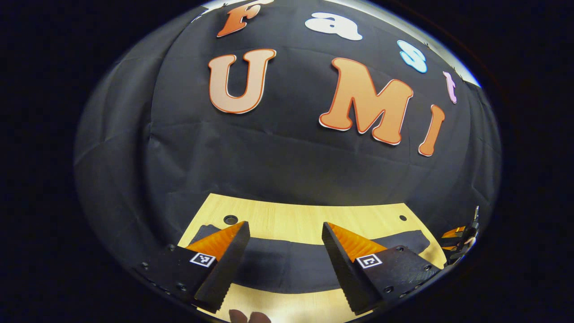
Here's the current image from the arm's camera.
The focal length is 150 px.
Prompt: I need to know if the light wooden table near column 296, row 215 is closer than 100 cm to the camera.
Response: yes

Prompt: I want to know how far pixel column 359, row 162 is from the camera. Answer in centimeters.
Response: 54.0

Prompt: How far apart, point to point, are the black booth cloth near column 287, row 157 and the light wooden table near column 296, row 215 in centimeters?
Response: 29.0

Prompt: how far is it pixel column 307, row 224 to pixel column 369, row 143
Answer in centimeters.
Response: 44.7

Prompt: 80 cm: is pixel column 226, row 156 farther than that from the camera?
Response: no

Prompt: Distance between pixel column 226, row 156 and pixel column 314, row 268 please
Answer in centimeters.
Response: 62.0

Prompt: From this vantage point, how far off is the black booth cloth near column 287, row 157 in centimeters?
Response: 57.3

